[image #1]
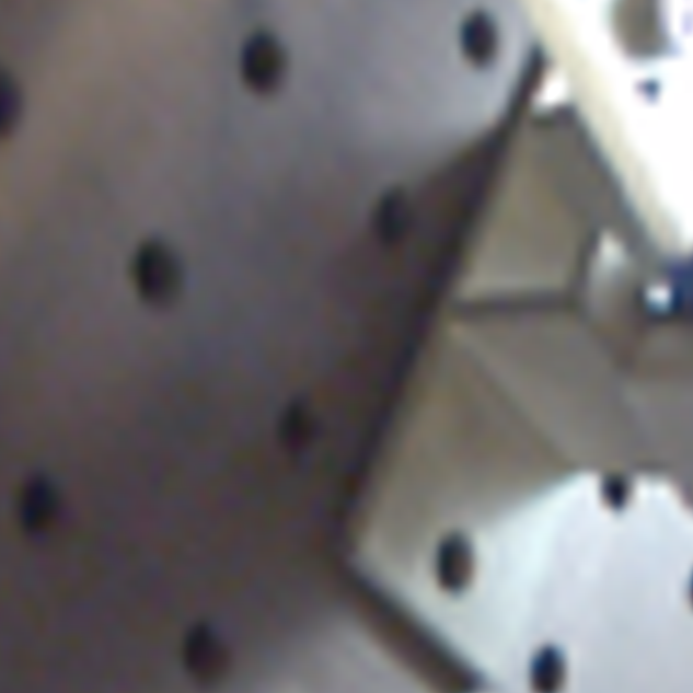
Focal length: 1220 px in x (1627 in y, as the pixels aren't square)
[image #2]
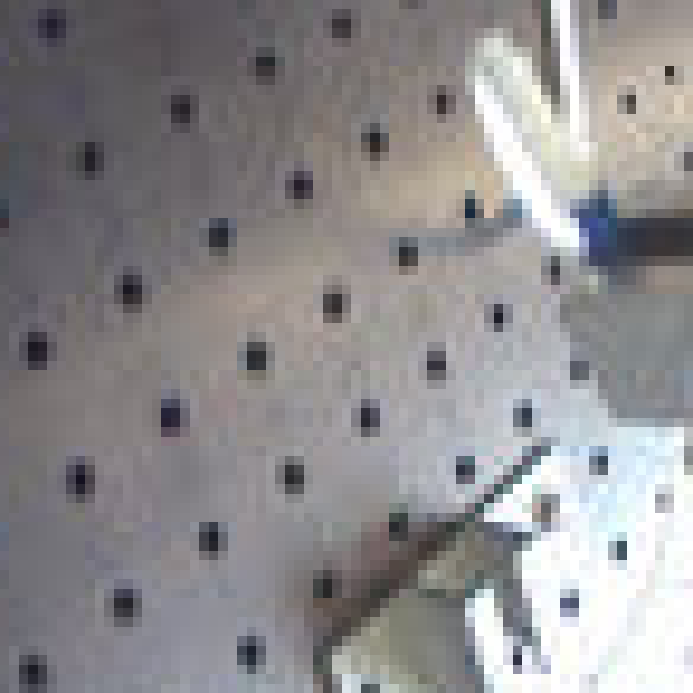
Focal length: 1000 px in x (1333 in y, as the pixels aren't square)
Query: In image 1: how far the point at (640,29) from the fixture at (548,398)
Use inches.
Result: around 2.0 in
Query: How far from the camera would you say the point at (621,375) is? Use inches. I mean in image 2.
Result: around 4.9 in
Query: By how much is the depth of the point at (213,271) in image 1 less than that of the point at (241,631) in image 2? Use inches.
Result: 3.8 in
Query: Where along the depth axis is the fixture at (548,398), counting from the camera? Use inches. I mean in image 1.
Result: around 6.3 in
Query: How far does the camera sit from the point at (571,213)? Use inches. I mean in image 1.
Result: around 6.4 in
